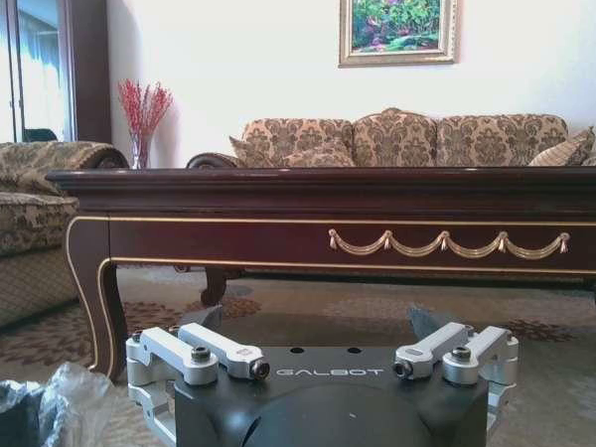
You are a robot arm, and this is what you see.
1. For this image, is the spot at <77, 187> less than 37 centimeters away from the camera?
nope
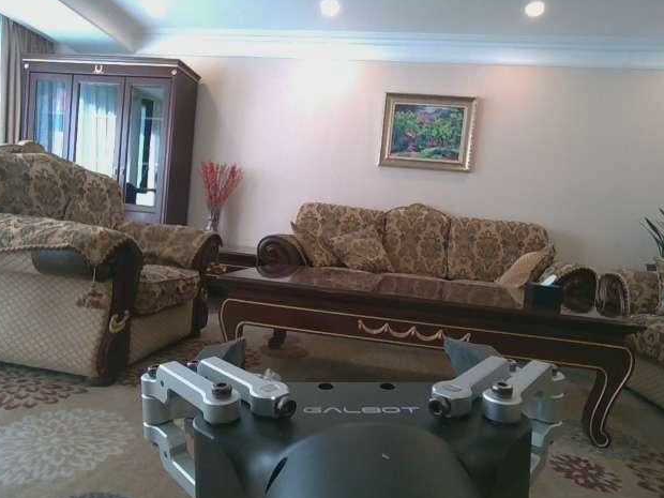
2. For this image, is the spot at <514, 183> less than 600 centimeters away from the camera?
yep
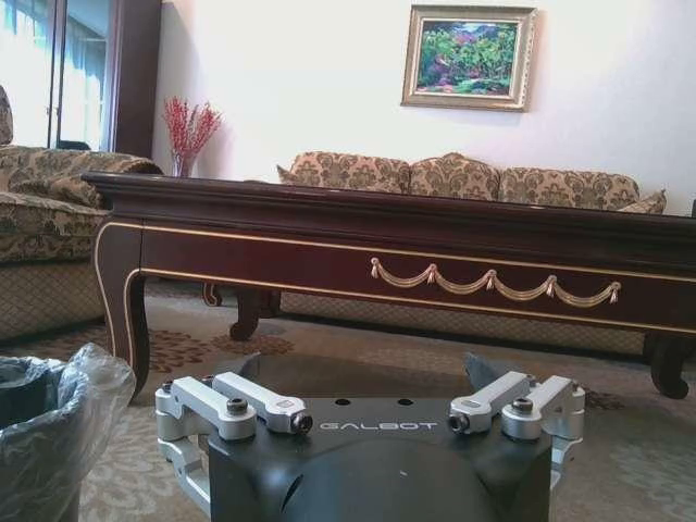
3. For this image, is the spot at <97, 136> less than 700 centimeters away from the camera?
yep
